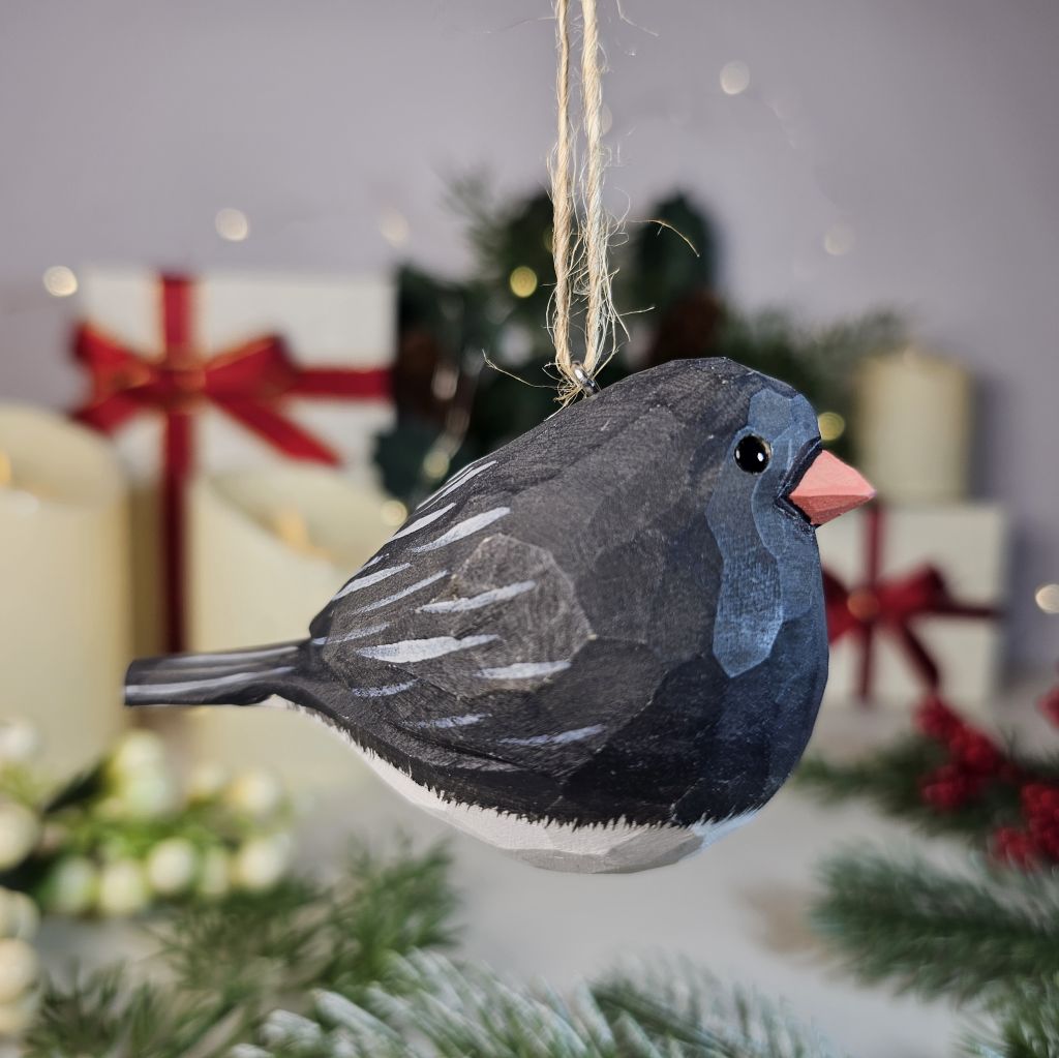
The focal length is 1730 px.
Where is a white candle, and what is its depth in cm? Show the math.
Pixel: (274, 598)
Opposite edges: (262, 762), (288, 464)
Size in pixels = sqrt((288 - 262)^2 + (762 - 464)^2) = 299 px
True size ≈ 12.5 cm
Depth = focal length * true size / size in pixels = 1730 * 12.5 / 299 = 72.3 cm
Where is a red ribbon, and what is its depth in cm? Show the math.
Pixel: (201, 387)
Opposite edges: (83, 422), (388, 370)
Size in pixels = sqrt((388 - 83)^2 + (422 - 370)^2) = 309 px
True size ≈ 14.2 cm
Depth = focal length * true size / size in pixels = 1730 * 14.2 / 309 = 79.5 cm
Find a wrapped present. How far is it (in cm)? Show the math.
Pixel: (227, 393)
Opposite edges: (134, 482), (376, 278)
Size in pixels = sqrt((376 - 134)^2 + (482 - 278)^2) = 317 px
True size ≈ 14.5 cm
Depth = focal length * true size / size in pixels = 1730 * 14.5 / 317 = 79.1 cm
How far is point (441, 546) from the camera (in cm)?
44.7
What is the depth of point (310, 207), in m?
0.884
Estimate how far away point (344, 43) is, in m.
0.864
